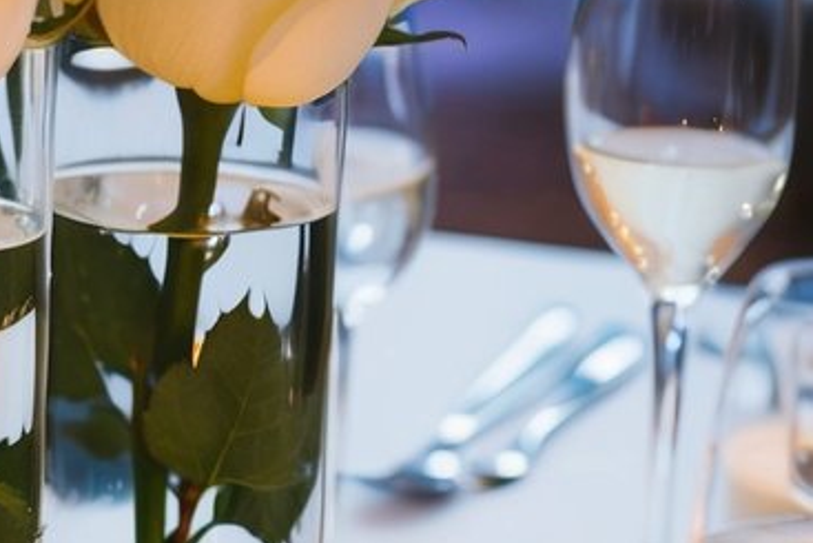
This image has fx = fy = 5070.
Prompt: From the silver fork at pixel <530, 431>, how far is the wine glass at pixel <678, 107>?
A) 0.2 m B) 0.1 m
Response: A

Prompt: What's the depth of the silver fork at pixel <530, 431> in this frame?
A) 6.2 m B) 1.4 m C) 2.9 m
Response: B

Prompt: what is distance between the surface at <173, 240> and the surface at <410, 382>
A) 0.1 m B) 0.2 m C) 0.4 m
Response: C

